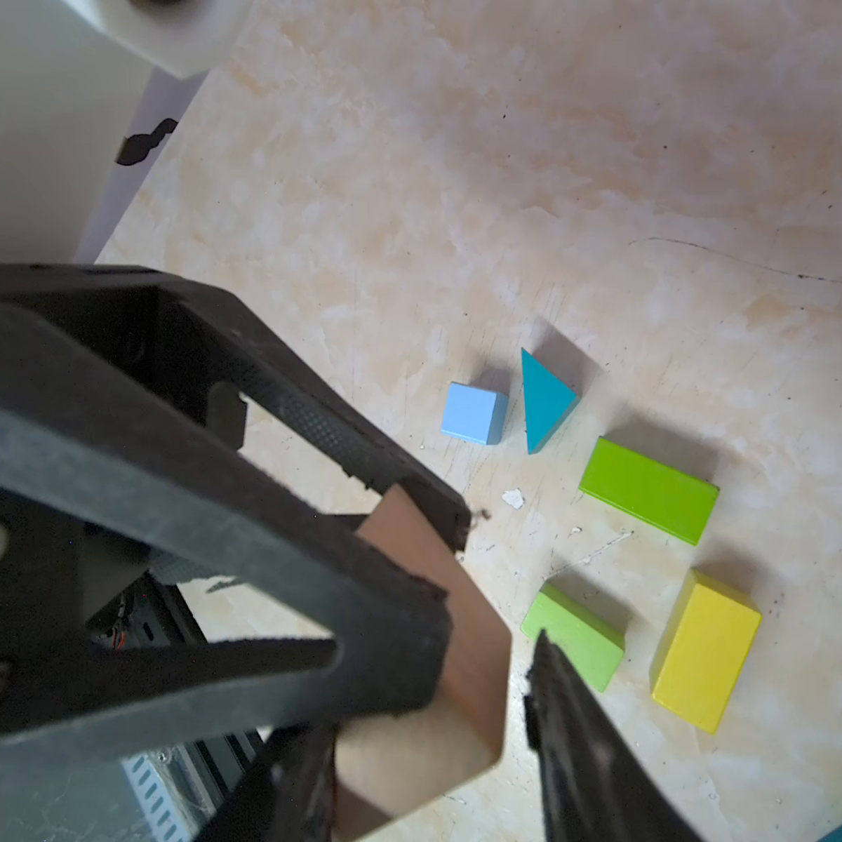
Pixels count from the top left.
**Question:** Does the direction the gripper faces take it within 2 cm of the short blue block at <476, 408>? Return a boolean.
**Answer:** false

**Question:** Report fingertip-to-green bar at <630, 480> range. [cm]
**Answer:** It's 17.8 cm.

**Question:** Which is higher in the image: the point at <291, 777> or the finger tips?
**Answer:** In the image, the finger tips appear higher than the point at <291, 777>.

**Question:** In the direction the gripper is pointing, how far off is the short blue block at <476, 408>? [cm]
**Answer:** Around 18.6 cm to go.

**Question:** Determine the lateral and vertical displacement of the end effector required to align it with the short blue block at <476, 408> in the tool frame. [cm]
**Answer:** Go 2.0 cm to the right and 3.6 cm down.

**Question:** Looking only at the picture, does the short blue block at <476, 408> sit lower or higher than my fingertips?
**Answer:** In the picture, the short blue block at <476, 408> appears higher than the fingertips.

